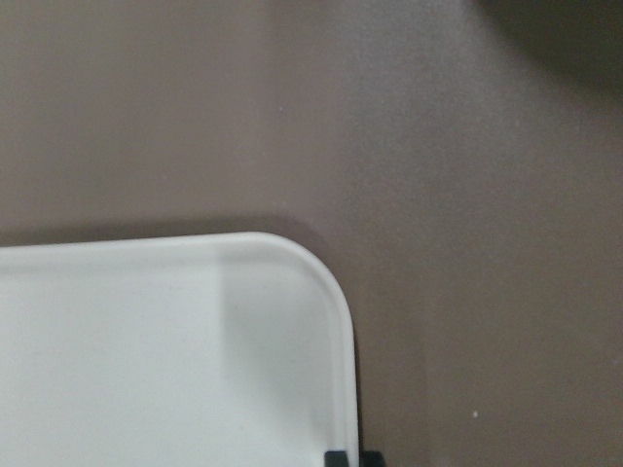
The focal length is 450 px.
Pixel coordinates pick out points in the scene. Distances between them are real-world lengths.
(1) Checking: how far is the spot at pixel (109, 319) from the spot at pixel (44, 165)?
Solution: Around 7.3 centimeters.
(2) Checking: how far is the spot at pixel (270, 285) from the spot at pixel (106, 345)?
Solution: Around 7.2 centimeters.
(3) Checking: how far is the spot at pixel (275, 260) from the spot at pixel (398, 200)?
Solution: Around 4.9 centimeters.
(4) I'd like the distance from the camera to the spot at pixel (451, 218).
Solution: Close to 15.2 centimeters.
